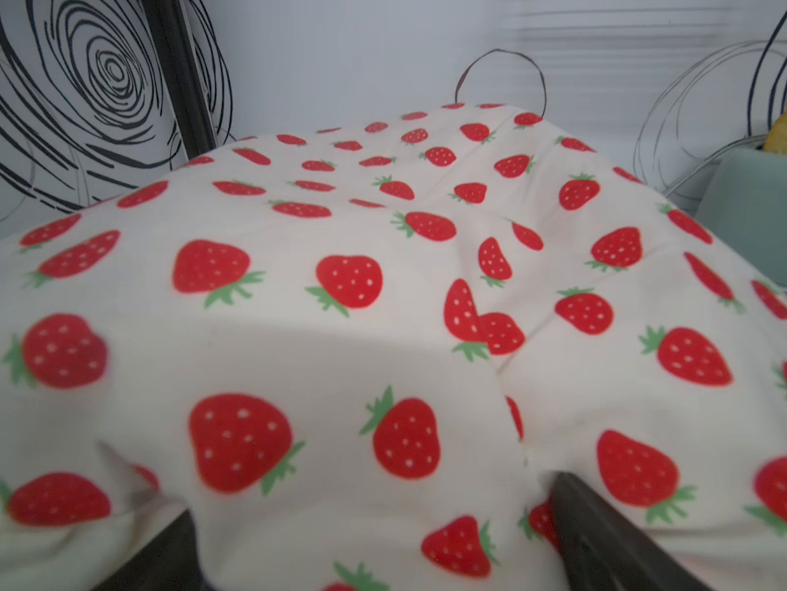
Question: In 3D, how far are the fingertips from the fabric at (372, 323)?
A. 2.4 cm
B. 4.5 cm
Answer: B

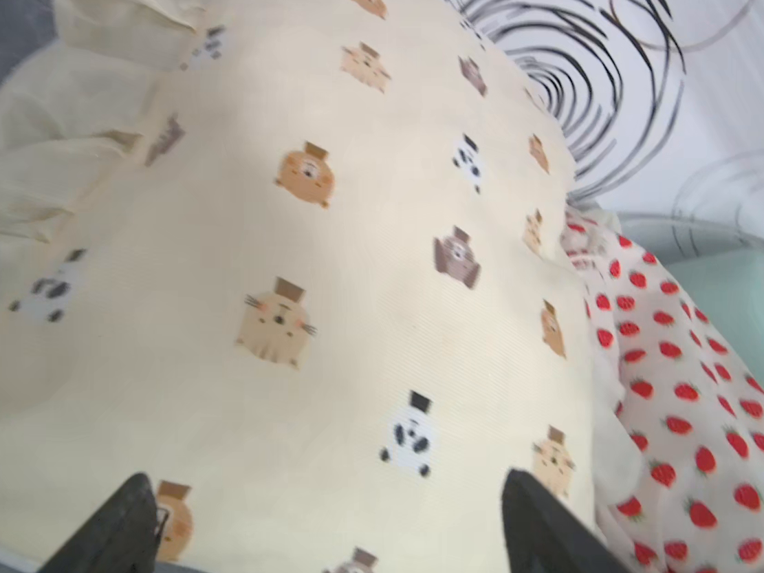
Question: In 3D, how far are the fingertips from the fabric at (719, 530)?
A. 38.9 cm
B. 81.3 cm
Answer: A

